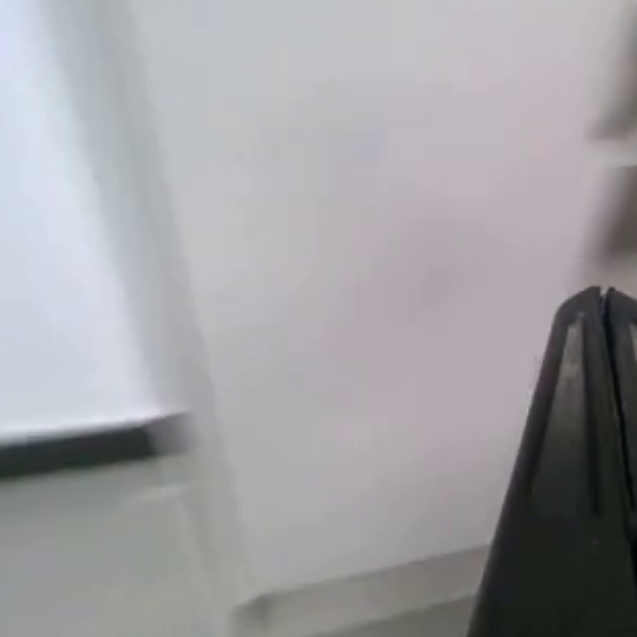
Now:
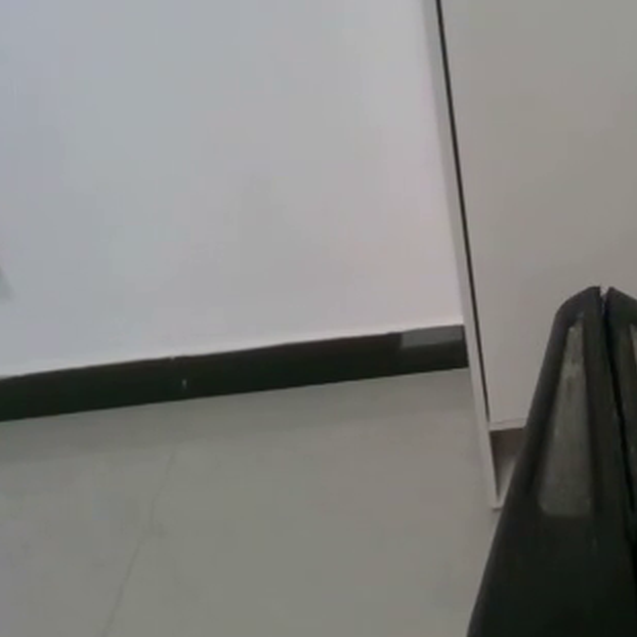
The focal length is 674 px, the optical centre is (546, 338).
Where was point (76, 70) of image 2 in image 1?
out of view
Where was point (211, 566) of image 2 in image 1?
out of view
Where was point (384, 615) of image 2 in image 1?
out of view
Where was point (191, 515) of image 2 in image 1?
out of view
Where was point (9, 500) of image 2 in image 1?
out of view
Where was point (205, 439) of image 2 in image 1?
out of view
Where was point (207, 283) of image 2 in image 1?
out of view
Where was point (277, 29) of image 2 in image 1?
out of view
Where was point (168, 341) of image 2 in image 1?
out of view
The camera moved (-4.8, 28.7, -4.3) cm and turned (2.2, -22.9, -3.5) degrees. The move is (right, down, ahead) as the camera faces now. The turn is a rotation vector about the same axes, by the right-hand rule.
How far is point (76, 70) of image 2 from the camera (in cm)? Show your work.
Match in image 1: out of view, so can't triangulate
Estimated depth ~ 60.0 cm
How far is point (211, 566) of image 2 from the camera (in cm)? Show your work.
Match in image 1: out of view, so can't triangulate
Estimated depth ~ 65.7 cm
